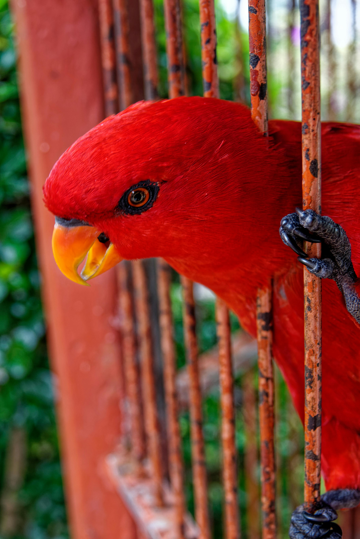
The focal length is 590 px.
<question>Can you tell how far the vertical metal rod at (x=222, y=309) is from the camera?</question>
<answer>roughly 15.9 cm</answer>
